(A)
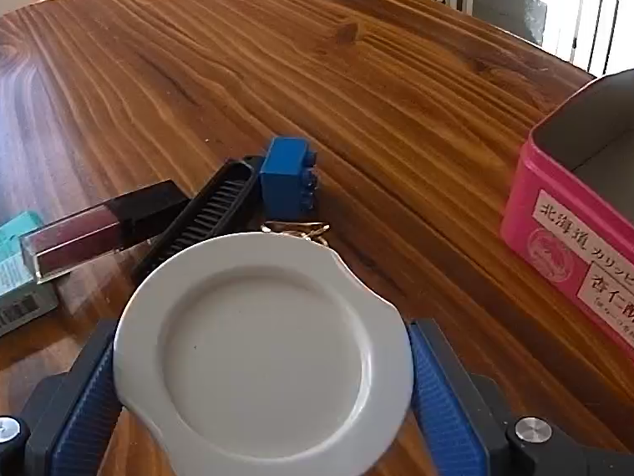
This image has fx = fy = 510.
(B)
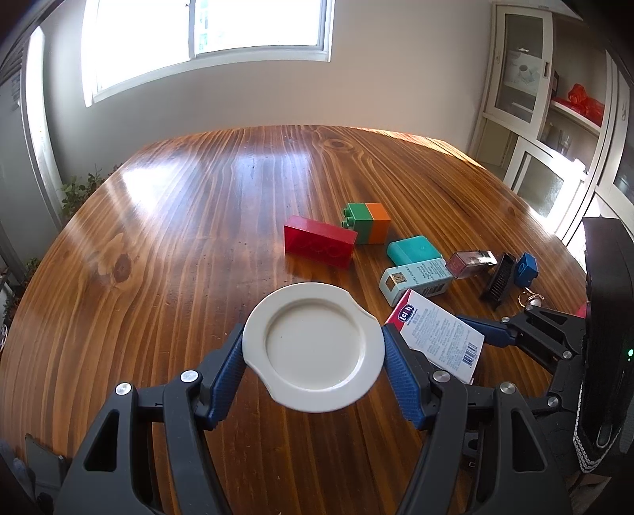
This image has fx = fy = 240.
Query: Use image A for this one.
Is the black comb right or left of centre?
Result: left
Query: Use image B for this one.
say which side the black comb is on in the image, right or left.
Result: right
